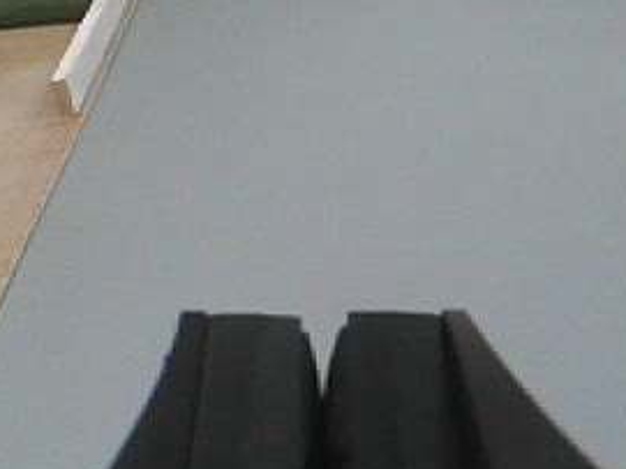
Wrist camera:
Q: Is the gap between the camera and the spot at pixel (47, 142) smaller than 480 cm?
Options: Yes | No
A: Yes
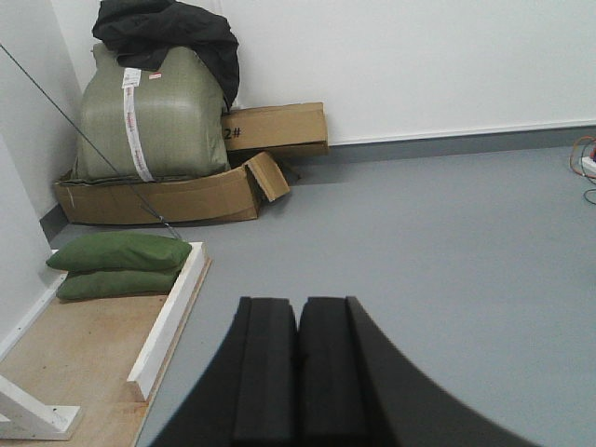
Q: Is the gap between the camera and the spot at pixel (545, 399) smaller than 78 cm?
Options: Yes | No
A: No
